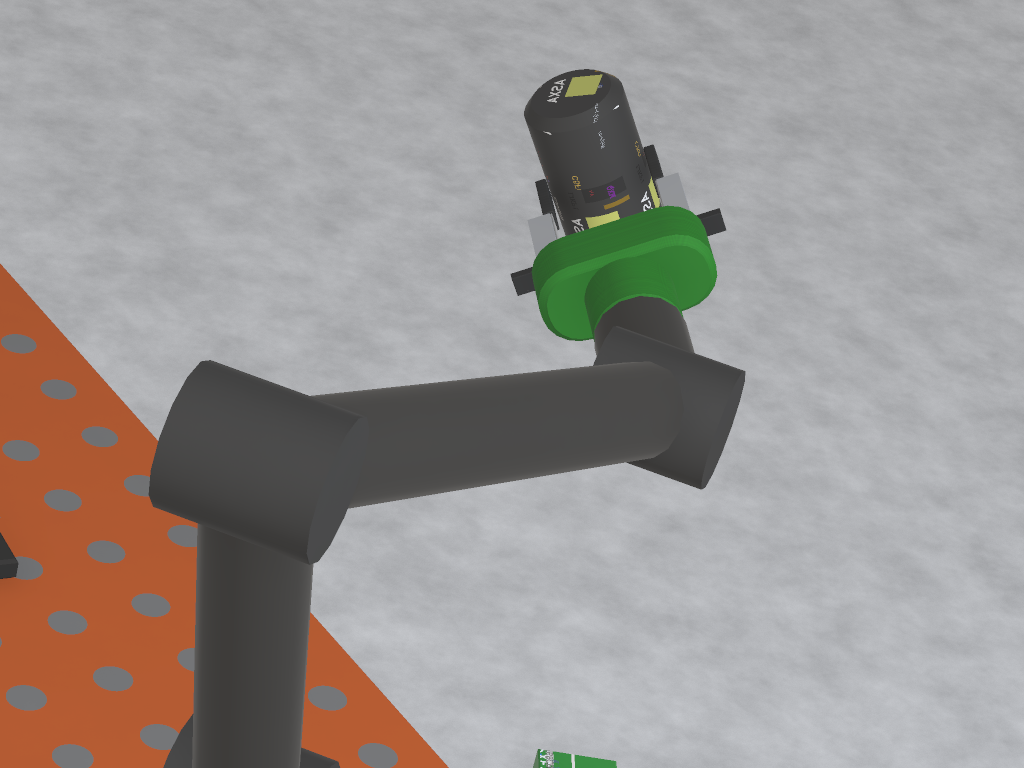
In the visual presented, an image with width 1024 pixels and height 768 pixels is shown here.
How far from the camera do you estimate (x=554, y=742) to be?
333.7 centimetres

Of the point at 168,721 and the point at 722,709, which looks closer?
the point at 168,721

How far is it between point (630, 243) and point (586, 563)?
5.283ft

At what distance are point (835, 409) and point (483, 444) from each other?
7.596ft

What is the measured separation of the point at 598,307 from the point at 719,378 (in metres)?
0.112

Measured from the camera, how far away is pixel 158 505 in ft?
5.076

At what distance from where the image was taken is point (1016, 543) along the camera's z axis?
3.811m

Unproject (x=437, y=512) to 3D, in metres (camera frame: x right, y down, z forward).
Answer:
(-0.076, 0.131, 3.626)

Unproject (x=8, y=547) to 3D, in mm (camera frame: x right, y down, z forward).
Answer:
(-296, 96, 2090)

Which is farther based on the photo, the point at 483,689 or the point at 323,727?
the point at 483,689

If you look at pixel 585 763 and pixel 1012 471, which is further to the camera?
pixel 1012 471

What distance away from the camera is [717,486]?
3782mm

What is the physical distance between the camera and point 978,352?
4.152 metres

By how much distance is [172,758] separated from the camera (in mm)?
1743

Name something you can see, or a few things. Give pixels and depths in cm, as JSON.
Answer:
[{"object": "jar", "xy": [589, 149], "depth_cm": 208.6}]

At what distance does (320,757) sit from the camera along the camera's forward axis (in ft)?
5.785

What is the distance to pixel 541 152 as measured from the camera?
2.103 metres

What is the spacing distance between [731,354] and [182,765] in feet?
7.648
